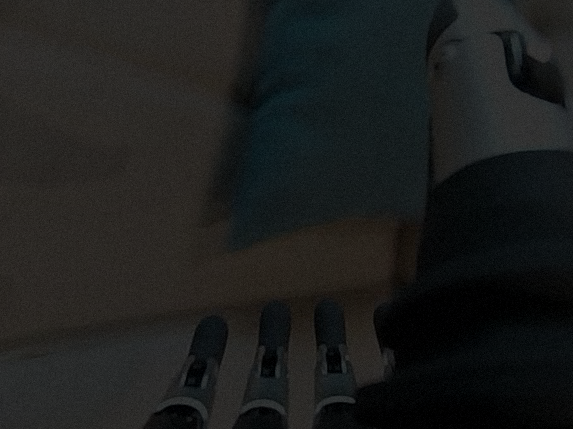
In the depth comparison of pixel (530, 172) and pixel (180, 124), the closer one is pixel (530, 172).
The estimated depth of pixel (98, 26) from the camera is 11.4 inches.
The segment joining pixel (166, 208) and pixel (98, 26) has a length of 4.9 inches.
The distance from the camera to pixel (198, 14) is 12.5 inches.
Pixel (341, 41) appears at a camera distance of 12.9 inches.
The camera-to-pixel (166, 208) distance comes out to 12.7 inches.
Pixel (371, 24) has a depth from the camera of 13.0 inches.
